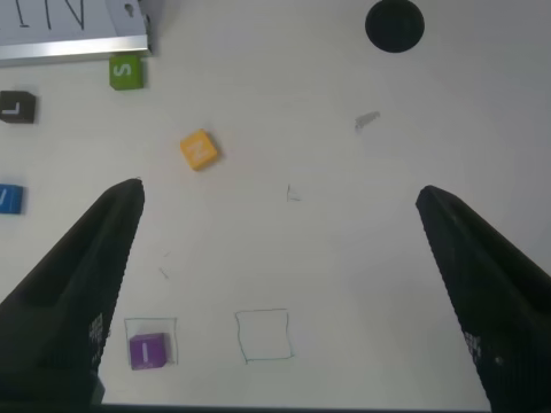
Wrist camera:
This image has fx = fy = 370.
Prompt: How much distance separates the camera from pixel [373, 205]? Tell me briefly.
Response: 371 mm.

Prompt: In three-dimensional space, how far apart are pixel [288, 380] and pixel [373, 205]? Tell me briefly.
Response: Best guess: 186 mm.

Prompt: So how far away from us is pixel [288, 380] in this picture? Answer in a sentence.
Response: It's 354 mm away.

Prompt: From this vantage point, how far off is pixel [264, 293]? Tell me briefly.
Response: Roughly 361 mm.

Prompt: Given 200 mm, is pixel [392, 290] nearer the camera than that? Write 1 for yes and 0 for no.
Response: 0

